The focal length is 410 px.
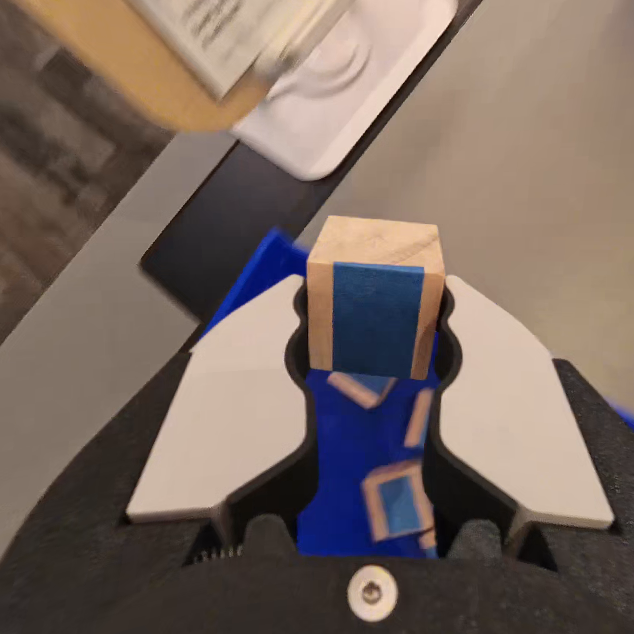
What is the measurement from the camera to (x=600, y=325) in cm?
28.7

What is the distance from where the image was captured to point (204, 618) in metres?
0.05

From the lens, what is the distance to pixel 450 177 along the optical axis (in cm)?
34.4

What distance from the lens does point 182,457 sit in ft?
0.24

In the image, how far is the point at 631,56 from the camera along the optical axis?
31.0 cm

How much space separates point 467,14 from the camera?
365 mm

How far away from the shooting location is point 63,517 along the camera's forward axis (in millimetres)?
67

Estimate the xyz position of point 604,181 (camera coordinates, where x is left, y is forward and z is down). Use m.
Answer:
(-0.239, 0.302, -0.112)

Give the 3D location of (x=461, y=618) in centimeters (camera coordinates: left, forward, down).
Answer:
(-1.7, 4.6, 3.5)

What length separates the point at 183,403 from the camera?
0.278 ft

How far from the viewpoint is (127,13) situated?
21.0cm

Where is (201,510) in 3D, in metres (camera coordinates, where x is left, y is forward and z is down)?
(0.016, 0.066, 0.029)
